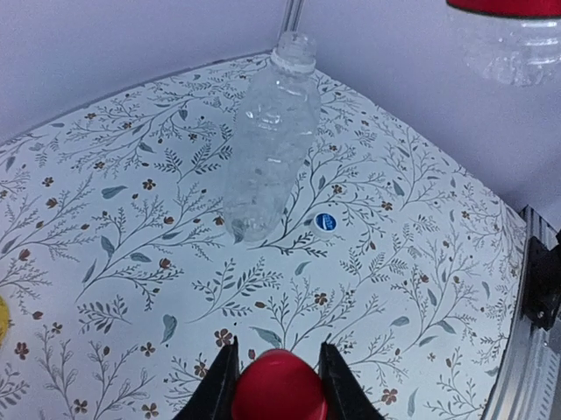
The camera is separated from the red cap located at (x=277, y=388) by 8.2 centimeters.
